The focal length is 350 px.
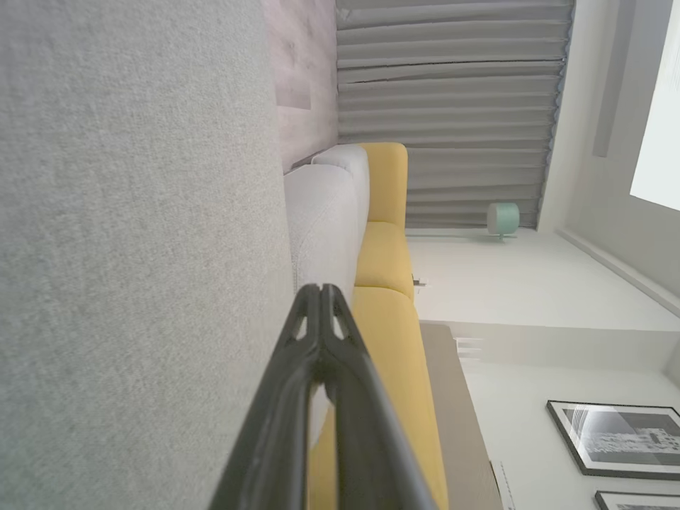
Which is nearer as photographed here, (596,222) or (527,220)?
(596,222)

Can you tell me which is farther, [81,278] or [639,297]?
[639,297]

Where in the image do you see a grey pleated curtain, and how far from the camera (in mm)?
[453,105], 3334 mm

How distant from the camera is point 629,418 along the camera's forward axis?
1.650 m

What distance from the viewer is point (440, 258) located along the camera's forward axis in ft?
9.852

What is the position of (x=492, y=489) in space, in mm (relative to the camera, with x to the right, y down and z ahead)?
(489, 751, 1085)

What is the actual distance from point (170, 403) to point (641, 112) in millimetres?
3534

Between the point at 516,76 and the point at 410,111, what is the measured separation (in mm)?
945

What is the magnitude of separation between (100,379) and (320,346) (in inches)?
4.20

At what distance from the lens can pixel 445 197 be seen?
3.660m

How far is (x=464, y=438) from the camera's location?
1270 millimetres

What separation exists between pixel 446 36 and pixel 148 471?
374.6 cm

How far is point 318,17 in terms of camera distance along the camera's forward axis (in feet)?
7.766

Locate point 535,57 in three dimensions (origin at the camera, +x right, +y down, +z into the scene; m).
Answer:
(1.699, -1.725, 3.120)

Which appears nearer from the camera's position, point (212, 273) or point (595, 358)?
point (212, 273)

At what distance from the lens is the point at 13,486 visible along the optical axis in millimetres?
94

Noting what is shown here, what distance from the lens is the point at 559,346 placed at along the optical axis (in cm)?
199.9

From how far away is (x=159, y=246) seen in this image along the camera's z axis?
0.160 metres
